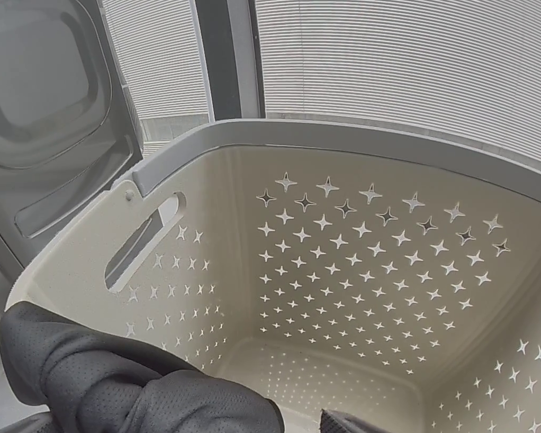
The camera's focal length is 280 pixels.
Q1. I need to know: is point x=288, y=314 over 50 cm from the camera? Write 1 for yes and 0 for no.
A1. 0

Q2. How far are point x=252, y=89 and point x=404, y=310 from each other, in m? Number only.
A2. 0.552

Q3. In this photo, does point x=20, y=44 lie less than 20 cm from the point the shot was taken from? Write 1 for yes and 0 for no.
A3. 0

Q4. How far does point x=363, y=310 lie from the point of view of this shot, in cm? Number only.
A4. 34.5

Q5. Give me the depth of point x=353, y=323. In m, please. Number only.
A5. 0.359

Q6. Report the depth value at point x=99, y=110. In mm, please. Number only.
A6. 415

